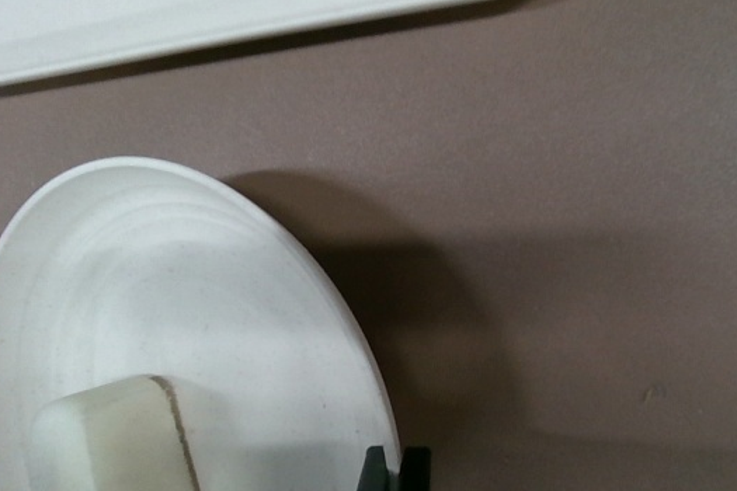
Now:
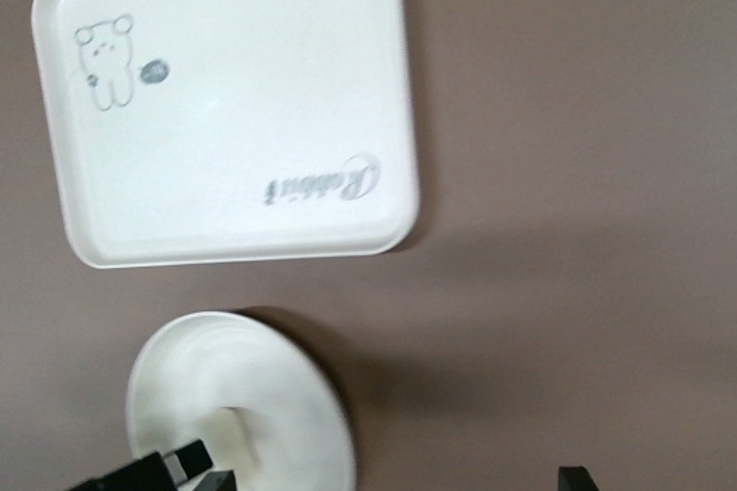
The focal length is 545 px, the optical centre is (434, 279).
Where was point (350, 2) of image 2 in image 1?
out of view
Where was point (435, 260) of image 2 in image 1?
[632, 23]
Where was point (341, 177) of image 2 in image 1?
out of view
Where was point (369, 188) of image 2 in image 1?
out of view
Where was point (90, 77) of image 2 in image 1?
out of view
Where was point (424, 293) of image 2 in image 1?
[597, 103]
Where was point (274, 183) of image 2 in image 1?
out of view
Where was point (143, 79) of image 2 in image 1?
out of view
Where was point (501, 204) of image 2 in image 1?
out of view
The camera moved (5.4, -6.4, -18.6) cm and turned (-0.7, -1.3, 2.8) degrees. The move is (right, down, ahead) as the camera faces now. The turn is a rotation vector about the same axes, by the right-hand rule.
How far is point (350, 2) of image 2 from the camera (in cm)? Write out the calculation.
Same point in image 1: out of view, so can't triangulate
Estimated depth ≈ 32.3 cm
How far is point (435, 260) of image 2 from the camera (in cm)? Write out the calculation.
Same point in image 1: (632, 23)
Lens distortion: small
Without the rotation = (632, 23) rotated by (0.7, 1.3, -2.8) degrees = (634, 3)
Parallax in y = 3 − 260 = -257 px
Pixels from centre = 3 − 279 = -276 px
Depth = (focal length × move down − pixels from centre × move ahead) ÷ parallax = (545 × (-6.4) − (-276) × (-18.6)) ÷ (-257) = (-3488 − 5133.6) ÷ (-257) = -8621.6 ÷ (-257) = 33.5 cm
